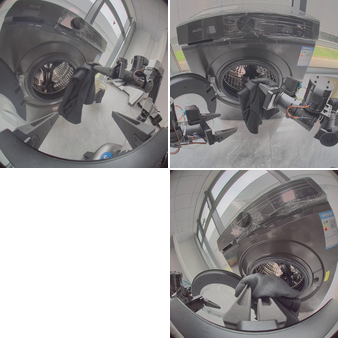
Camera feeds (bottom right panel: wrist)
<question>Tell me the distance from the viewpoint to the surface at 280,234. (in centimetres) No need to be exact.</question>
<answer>16 centimetres</answer>
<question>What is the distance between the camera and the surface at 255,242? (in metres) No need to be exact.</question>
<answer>0.21 metres</answer>
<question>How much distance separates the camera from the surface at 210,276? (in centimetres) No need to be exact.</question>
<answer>27 centimetres</answer>
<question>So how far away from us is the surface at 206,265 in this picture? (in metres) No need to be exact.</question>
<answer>2.53 metres</answer>
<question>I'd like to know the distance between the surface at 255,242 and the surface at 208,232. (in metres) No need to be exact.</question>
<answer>2.34 metres</answer>
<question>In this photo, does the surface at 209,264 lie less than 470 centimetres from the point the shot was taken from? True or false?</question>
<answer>true</answer>
